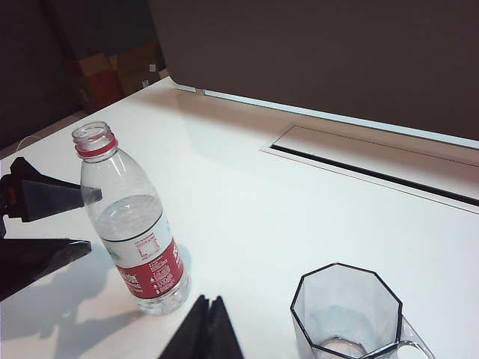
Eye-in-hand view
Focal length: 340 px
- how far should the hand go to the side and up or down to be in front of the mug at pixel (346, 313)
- Right 10.2 centimeters; down 19.2 centimeters.
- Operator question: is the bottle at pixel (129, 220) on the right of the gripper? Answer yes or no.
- No.
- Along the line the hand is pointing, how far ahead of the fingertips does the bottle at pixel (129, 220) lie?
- Roughly 17.1 centimeters.
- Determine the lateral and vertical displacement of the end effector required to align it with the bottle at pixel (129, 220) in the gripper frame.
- Left 9.5 centimeters; down 10.5 centimeters.
